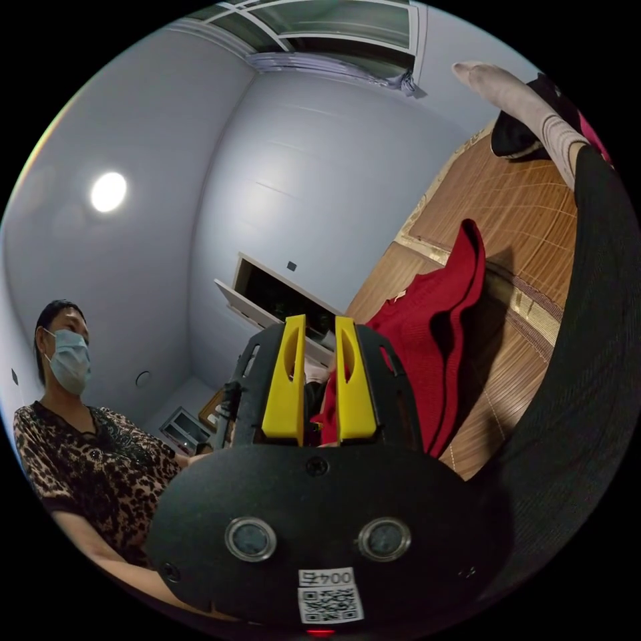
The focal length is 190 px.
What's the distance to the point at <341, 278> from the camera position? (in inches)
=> 85.9 inches
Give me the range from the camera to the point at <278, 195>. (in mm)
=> 1815 millimeters
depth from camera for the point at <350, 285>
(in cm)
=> 219.9 centimeters
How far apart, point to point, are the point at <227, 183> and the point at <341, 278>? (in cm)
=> 199.3 centimeters
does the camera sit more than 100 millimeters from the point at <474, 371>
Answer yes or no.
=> yes
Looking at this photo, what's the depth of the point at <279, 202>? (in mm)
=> 1863 millimeters
